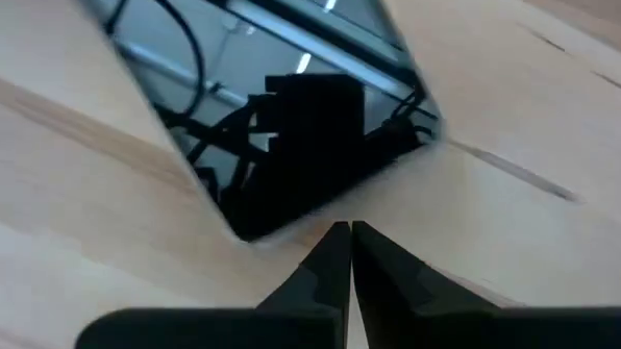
**i need the depth for the spot at (183, 144)
Tell me briefly.**
It's roughly 10.7 centimetres from the lens.

**Give the depth of the spot at (53, 109) relative to the camera. Tell me briefly.**
Around 10.5 centimetres.

**Of the spot at (338, 297) and the spot at (322, 207), which is a longer way from the camera? Tell me briefly.**
Farther: the spot at (322, 207)

**the depth at the spot at (204, 108)? Tell me briefly.**
10.4 centimetres or so.

**Camera distance of the spot at (3, 105)? Tell me briefly.**
About 10.5 centimetres.

**Could you work out the distance between the spot at (353, 341) and the spot at (322, 207)? Tell me briefly.**
About 5.0 centimetres, straight-line.

